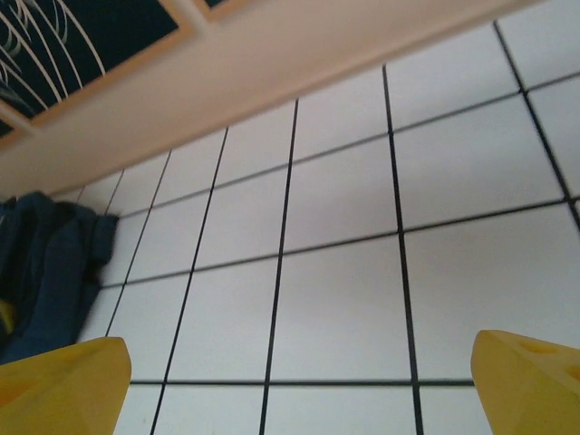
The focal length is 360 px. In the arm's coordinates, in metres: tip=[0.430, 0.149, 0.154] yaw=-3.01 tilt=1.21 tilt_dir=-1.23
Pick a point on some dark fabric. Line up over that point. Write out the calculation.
Dark fabric: at (55, 245)
Where the gripper would land: (424, 433)
Gap right in the picture ≈ -0.340 m
Gap up in the picture ≈ 0.202 m
Picture right, in the arm's axes = (cos(yaw), sin(yaw)) = (cos(-3.01), sin(-3.01)) = (-0.991, -0.131)
Picture up, in the arm's axes = (-sin(yaw), cos(yaw)) = (0.131, -0.991)
Move = gap right × picture right + gap up × picture up = -0.340 × (-0.991, -0.131) + 0.202 × (0.131, -0.991) = (0.363, -0.156) m
Goal = tip + move = (0.430, 0.149) + (0.363, -0.156) = (0.793, -0.007) m
Distance to move = √(0.363² + (-0.156)²) = 0.395 m
Lined up to begin with (within 0.02 m)? 0.395 ≥ 0.02, so no
